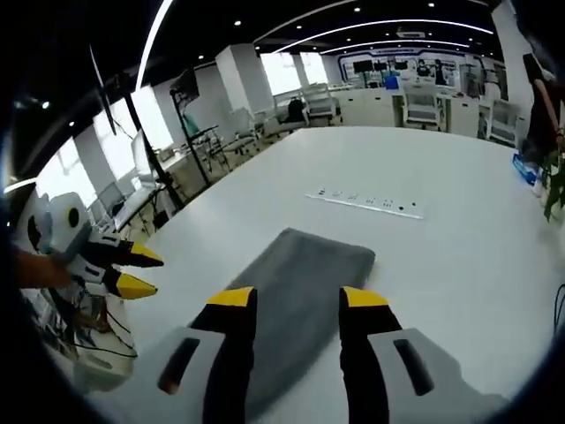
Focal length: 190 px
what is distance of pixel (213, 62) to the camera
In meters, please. Close to 3.592 meters.
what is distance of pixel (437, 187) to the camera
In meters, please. Close to 0.353 meters.
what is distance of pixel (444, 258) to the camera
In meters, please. Close to 0.223 meters.
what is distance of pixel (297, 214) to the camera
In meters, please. Close to 0.431 meters.
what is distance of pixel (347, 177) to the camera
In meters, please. Close to 0.499 meters.
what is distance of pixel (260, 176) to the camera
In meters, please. Close to 0.669 meters.
